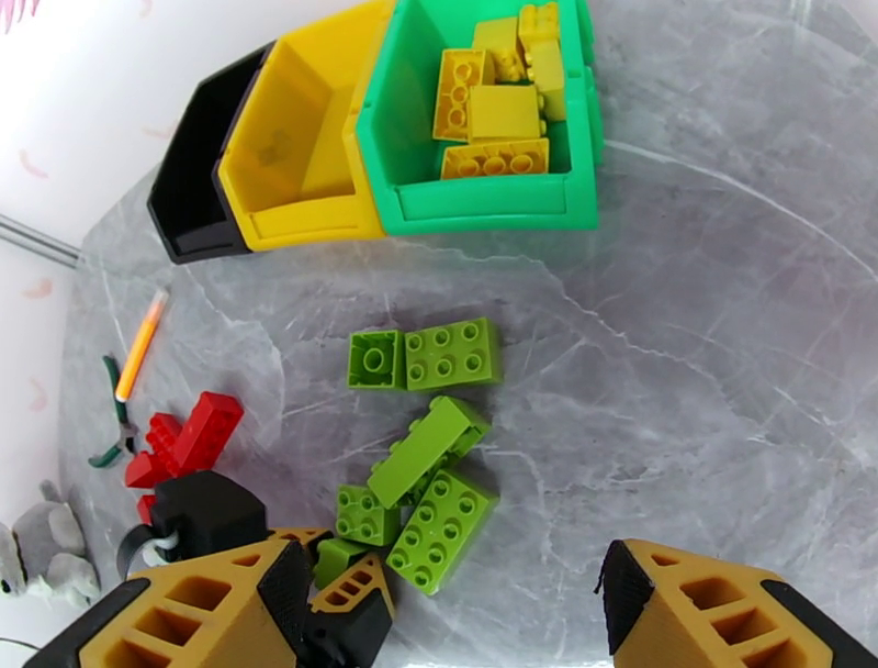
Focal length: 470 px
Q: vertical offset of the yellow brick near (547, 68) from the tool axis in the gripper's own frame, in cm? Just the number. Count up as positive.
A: 11.8
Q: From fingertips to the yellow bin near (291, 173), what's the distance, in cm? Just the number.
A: 32.4
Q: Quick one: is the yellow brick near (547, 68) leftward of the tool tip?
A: No
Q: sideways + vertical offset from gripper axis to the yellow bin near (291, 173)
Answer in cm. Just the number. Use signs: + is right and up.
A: (-12.7, 4.7)
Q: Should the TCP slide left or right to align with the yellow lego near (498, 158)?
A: right
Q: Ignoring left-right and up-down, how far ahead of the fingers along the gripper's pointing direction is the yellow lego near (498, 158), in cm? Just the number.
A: 21.0
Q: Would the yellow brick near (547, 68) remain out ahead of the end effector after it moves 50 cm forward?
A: No
